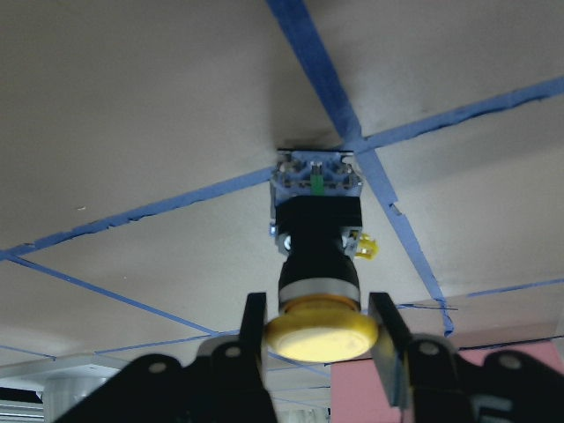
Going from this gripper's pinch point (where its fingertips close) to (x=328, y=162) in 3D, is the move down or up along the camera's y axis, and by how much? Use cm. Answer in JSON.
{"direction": "up", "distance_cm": 5.8}

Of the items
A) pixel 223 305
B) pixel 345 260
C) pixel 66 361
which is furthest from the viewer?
pixel 66 361

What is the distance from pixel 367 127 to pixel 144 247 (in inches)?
6.37

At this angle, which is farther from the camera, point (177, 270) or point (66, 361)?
point (66, 361)

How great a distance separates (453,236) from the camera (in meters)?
0.255

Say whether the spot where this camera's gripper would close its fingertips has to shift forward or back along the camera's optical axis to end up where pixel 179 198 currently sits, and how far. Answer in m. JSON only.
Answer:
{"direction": "forward", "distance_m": 0.051}

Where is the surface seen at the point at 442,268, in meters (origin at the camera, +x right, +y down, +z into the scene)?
(0.112, 0.043, 0.301)

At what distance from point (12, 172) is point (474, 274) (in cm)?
30.3

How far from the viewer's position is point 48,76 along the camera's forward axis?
140mm

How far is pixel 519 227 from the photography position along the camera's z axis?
0.811 ft

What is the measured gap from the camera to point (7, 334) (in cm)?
42.2

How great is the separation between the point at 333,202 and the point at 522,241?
0.170 meters

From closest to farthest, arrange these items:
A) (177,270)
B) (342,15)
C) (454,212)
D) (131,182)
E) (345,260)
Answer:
(342,15)
(345,260)
(131,182)
(454,212)
(177,270)

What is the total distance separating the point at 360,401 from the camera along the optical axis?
0.563 metres

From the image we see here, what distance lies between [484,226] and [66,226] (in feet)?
0.793

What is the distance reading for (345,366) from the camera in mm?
596

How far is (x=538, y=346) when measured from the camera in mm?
517

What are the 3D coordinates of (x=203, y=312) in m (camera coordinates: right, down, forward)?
(-0.079, 0.094, 0.379)

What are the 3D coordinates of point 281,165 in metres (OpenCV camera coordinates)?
(-0.003, -0.019, 0.175)

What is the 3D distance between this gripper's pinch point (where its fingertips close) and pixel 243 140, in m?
0.075

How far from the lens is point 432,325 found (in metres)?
0.442

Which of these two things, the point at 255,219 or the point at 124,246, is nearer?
the point at 255,219

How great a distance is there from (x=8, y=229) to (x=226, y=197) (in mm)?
131

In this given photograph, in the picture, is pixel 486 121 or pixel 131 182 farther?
pixel 131 182

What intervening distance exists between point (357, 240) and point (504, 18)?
8.7cm

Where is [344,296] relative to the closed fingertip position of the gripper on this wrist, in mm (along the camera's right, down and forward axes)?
(7, -10, -21)

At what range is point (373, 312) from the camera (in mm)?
141
